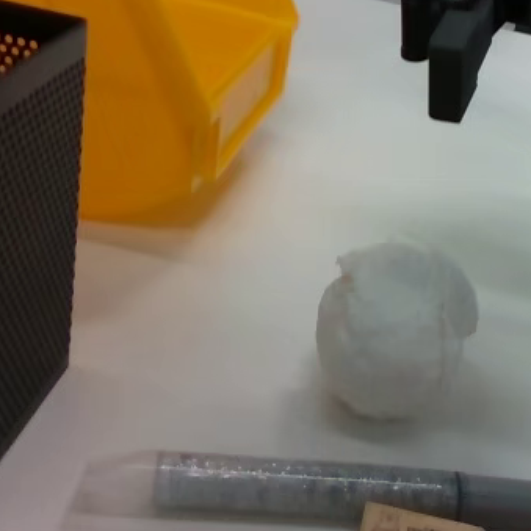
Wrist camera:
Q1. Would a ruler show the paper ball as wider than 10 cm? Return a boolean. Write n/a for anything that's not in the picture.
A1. False

